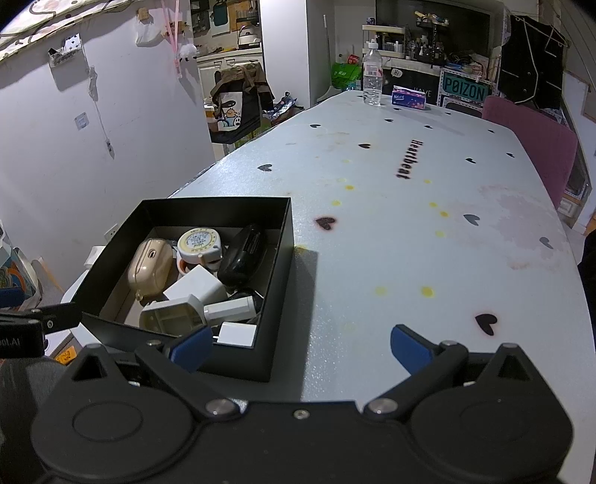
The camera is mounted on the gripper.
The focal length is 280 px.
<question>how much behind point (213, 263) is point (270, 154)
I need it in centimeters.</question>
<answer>approx. 22.4 centimetres</answer>
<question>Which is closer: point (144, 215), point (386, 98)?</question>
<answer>point (144, 215)</answer>
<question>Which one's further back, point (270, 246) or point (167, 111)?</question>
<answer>point (167, 111)</answer>
